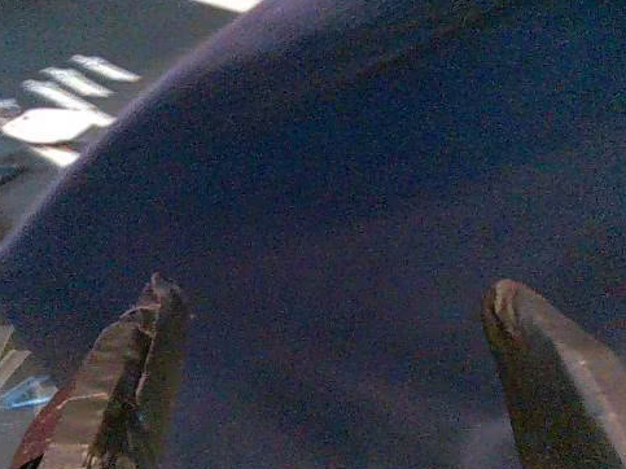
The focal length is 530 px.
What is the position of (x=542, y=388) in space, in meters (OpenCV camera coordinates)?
(0.035, 0.024, 0.084)

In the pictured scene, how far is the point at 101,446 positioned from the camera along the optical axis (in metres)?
0.068

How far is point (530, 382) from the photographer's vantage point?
0.289 ft

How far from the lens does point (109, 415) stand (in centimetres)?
6.9

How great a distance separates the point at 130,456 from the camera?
74 mm

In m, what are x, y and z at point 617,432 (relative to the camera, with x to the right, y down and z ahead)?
(0.038, 0.025, 0.069)

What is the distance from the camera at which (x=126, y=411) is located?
0.072 metres

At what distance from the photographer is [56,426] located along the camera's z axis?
68mm

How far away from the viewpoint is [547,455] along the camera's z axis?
0.271ft

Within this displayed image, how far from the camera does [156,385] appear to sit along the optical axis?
8.3 cm

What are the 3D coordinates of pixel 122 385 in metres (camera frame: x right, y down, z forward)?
(-0.027, 0.021, 0.073)

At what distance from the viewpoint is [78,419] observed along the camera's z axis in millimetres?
68
